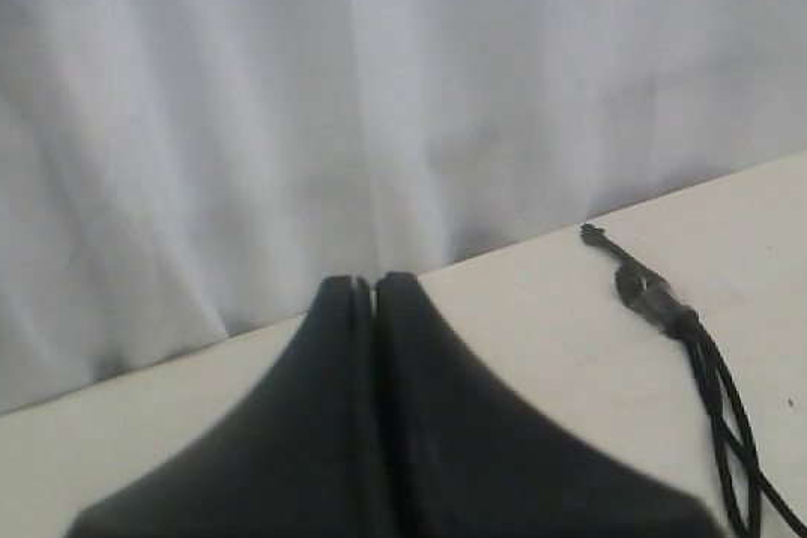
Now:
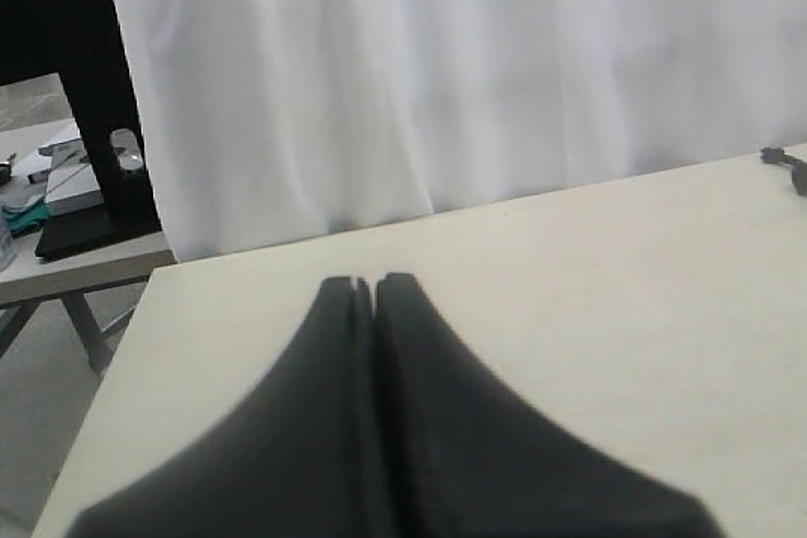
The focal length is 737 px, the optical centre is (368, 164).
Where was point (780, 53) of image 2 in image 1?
[600, 126]
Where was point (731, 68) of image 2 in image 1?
[550, 146]
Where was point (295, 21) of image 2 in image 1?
[3, 171]
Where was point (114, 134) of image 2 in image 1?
out of view
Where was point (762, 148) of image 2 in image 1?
[582, 221]
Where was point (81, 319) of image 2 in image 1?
out of view
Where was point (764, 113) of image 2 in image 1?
[581, 184]
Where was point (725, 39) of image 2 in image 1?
[544, 119]
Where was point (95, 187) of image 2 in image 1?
out of view
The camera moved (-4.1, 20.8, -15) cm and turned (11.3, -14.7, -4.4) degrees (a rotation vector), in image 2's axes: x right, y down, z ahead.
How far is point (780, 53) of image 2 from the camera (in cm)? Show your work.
In image 1: (600, 126)
Lens distortion: small
Without the rotation = (600, 126) rotated by (-11.3, 14.7, 4.4) degrees = (833, 306)
Parallax in y = 306 - 53 = 253 px
Pixels from centre = 306 - 164 = 142 px
Depth = (focal length · move down - pixels from centre · move ahead) / parallax = (737 · 20.8 - 142 · (-15)) / 253 = (15329.6 - (-2130)) / 253 = 17459.6 / 253 = 69.0 cm
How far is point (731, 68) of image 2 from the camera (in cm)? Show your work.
In image 1: (550, 146)
Lens distortion: small
Without the rotation = (550, 146) rotated by (-11.3, 14.7, 4.4) degrees = (770, 323)
Parallax in y = 323 - 68 = 255 px
Pixels from centre = 323 - 164 = 159 px
Depth = (focal length · move down - pixels from centre · move ahead) / parallax = (737 · 20.8 - 159 · (-15)) / 255 = (15329.6 - (-2385)) / 255 = 17714.6 / 255 = 69.5 cm
